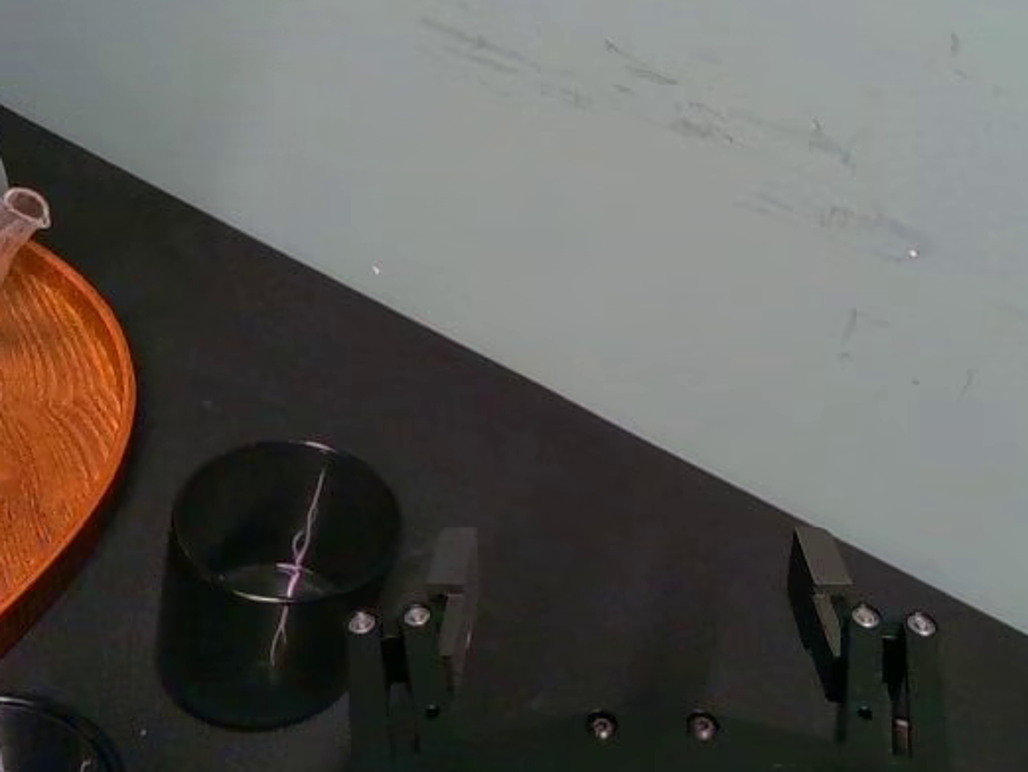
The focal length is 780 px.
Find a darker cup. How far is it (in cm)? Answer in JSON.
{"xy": [285, 528], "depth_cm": 26.9}
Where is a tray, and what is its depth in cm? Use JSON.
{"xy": [54, 374], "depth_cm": 31.4}
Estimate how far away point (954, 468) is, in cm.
39.8
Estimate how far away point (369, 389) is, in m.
0.385
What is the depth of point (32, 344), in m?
0.323
